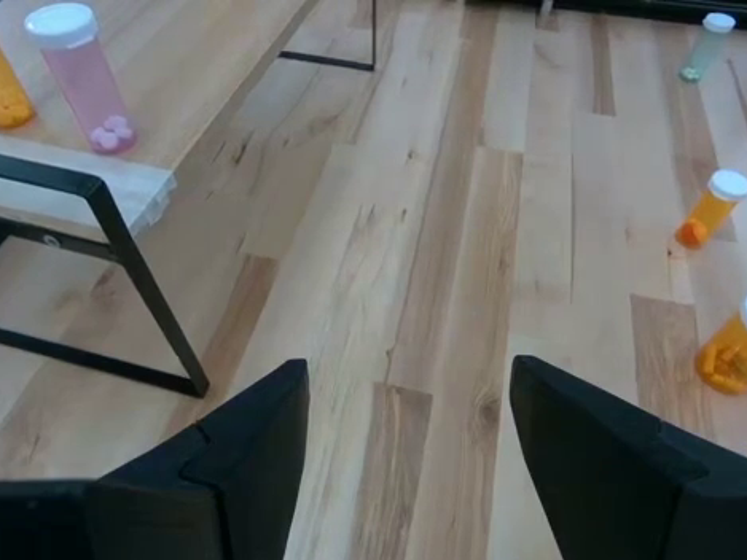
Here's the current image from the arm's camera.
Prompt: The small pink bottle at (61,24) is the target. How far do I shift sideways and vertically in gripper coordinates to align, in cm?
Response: It's 13.3 cm left and 8.7 cm up.

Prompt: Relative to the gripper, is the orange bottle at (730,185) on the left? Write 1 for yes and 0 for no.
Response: 0

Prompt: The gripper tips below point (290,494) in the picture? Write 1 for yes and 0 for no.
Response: 0.

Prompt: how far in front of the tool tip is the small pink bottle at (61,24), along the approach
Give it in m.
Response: Estimated 0.135 m.

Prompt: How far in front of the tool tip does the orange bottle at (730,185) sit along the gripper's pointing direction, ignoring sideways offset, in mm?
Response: The orange bottle at (730,185) is 279 mm ahead.

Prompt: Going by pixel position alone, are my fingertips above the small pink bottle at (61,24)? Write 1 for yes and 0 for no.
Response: 0.

